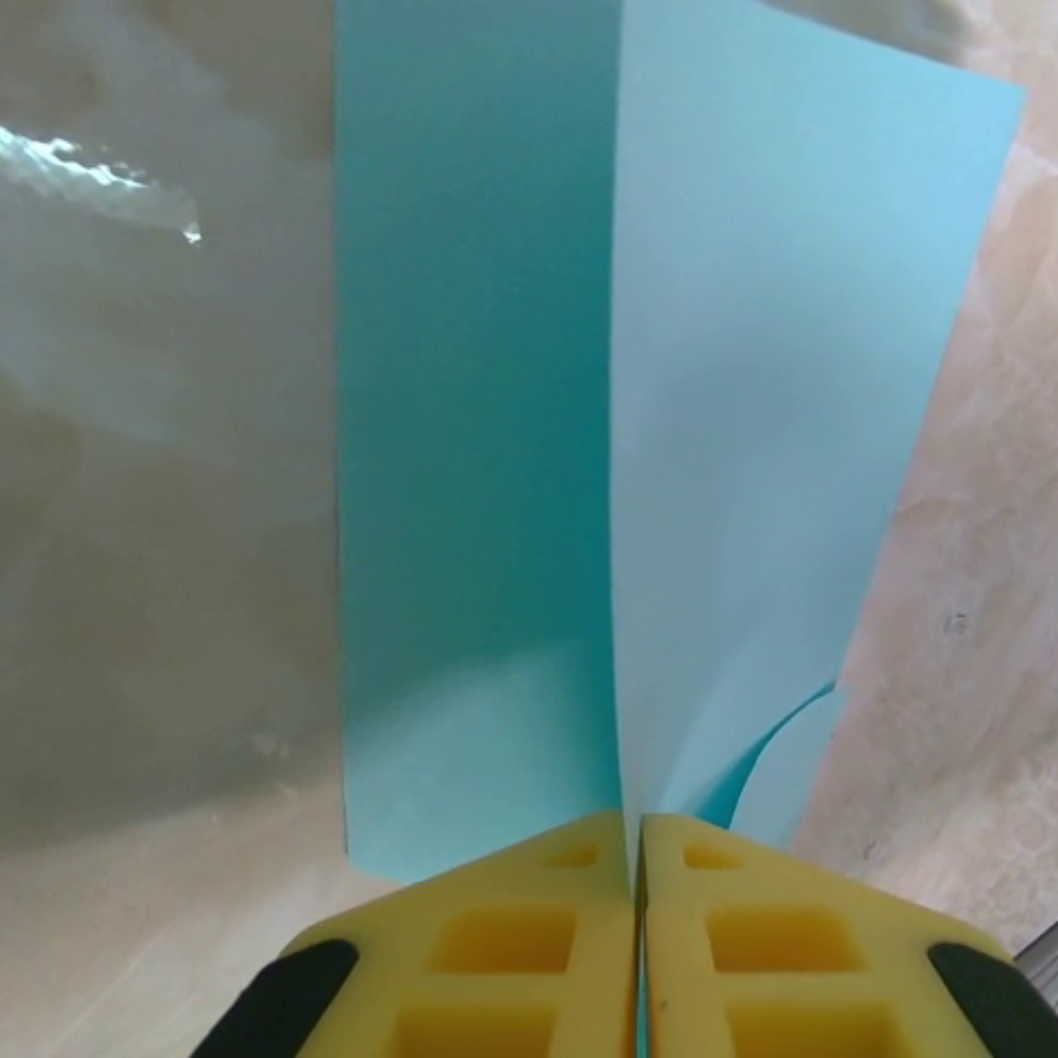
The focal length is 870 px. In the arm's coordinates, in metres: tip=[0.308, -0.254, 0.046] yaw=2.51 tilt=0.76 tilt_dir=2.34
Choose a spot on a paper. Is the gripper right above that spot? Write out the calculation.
Paper: at (686, 430)
Going straight down, the gripper lands at: (490, 714)
Gap right in the picture ≈ 0.035 m
Gap up in the picture ≈ 0.029 m
Picture right, in the arm's axes = (cos(yaw), sin(yaw)) = (cos(2.51), sin(2.51)) = (-0.807, 0.590)
Picture up, in the arm's axes = (-sin(yaw), cos(yaw)) = (-0.590, -0.807)
Move = gap right × picture right + gap up × picture up = 0.035 × (-0.807, 0.590) + 0.029 × (-0.590, -0.807) = (-0.045, -0.003) m
Target = tip + move = (0.308, -0.254) + (-0.045, -0.003) = (0.263, -0.257) m
Distance to move = √((-0.045)² + (-0.003)²) = 0.045 m
Lined up (within 0.02 m)? 0.045 ≥ 0.02, so no
